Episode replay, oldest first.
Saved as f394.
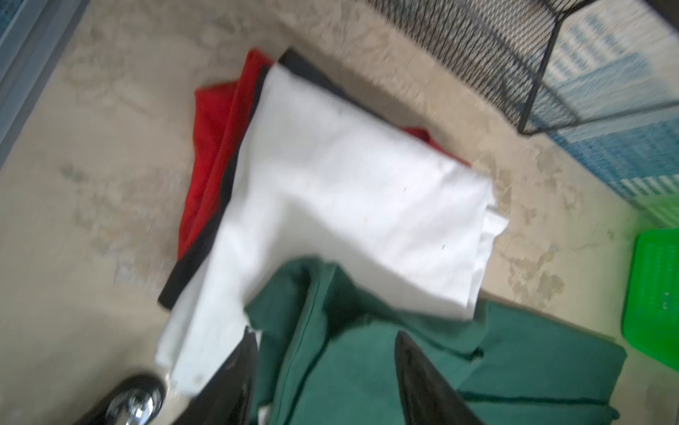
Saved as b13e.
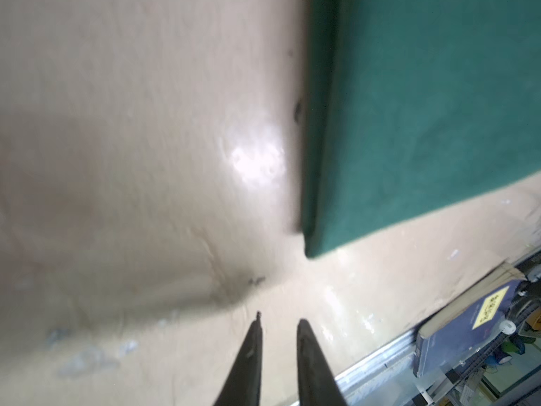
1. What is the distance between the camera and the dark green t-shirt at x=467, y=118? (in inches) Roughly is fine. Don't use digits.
three inches
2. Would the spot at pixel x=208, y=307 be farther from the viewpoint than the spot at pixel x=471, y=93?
yes
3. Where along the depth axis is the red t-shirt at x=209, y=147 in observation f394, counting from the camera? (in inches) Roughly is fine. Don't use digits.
seven inches
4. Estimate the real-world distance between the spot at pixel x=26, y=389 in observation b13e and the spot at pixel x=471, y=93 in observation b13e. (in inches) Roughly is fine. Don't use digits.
seven inches
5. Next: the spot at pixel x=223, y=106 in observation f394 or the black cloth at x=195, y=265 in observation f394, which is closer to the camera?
the black cloth at x=195, y=265 in observation f394
